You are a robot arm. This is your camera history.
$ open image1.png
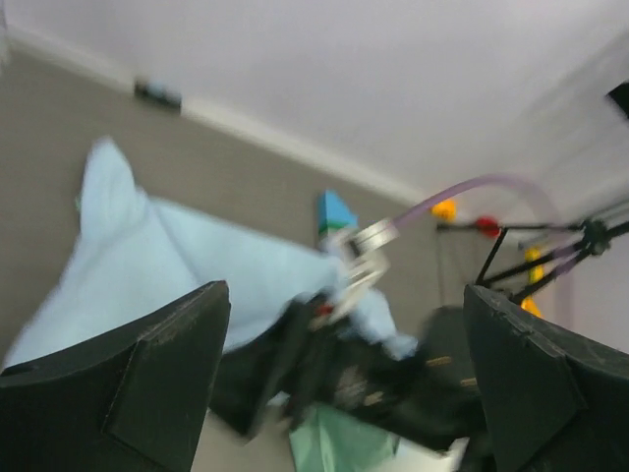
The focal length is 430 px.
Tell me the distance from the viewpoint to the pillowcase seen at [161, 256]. Around 57 centimeters.
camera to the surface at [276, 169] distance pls Somewhere near 77 centimeters.
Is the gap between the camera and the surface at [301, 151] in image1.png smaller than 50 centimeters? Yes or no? No.
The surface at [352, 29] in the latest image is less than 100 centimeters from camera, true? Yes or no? Yes.
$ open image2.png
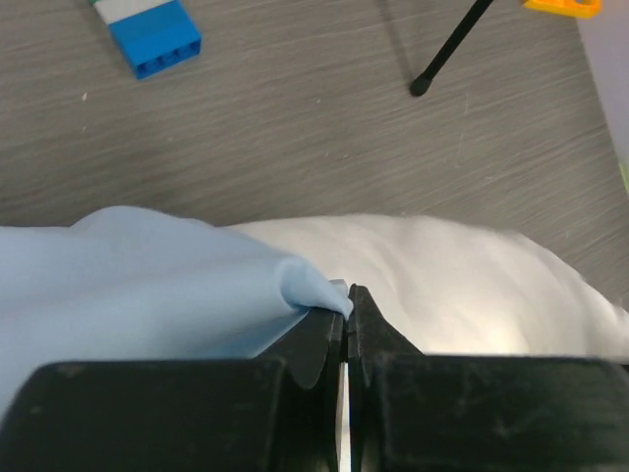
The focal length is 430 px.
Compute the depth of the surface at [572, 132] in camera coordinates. It's roughly 56 centimeters from the lens.
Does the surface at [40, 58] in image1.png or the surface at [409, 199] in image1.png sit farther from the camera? The surface at [409, 199] in image1.png is the more distant one.
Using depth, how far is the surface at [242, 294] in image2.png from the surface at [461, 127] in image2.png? approx 44 centimeters
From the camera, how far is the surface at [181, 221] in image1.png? About 63 centimeters from the camera.
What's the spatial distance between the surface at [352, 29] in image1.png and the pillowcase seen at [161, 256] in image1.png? Around 40 centimeters.
